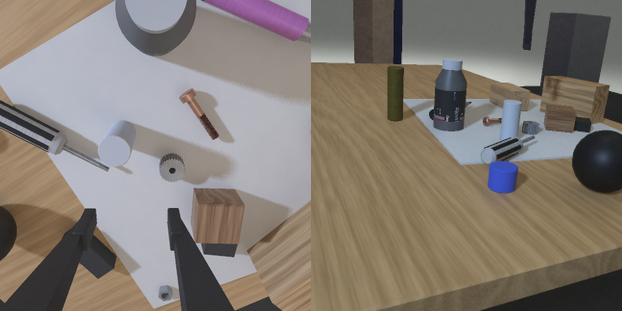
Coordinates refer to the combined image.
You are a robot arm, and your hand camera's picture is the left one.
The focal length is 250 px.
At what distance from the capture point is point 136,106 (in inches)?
9.44

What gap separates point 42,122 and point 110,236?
14.8cm

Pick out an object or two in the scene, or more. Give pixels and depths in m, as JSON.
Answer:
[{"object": "gear", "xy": [171, 162], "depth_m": 0.243}, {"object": "bolt", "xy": [198, 112], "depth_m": 0.230}, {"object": "block", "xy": [216, 216], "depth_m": 0.240}, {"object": "marker", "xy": [277, 20], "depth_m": 0.199}, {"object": "bottle", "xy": [155, 22], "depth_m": 0.123}, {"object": "screwdriver", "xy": [31, 130], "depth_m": 0.226}]

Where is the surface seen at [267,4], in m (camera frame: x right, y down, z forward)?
(0.087, -0.117, 0.195)

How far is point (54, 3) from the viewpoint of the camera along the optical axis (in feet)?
0.698

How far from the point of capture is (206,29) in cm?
21.7

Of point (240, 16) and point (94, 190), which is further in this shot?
point (94, 190)

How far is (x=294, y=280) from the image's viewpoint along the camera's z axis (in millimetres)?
231

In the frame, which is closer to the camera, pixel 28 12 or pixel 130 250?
pixel 28 12

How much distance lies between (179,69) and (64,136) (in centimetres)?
12.4

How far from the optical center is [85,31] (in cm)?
21.8

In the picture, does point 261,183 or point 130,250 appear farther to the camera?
point 130,250

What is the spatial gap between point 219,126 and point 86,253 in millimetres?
198

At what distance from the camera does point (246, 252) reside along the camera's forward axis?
0.982ft

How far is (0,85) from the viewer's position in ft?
0.766

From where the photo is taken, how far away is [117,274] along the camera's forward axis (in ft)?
1.032

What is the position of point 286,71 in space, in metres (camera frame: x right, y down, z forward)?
(0.118, -0.076, 0.229)

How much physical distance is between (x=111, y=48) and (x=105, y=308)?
1.052ft
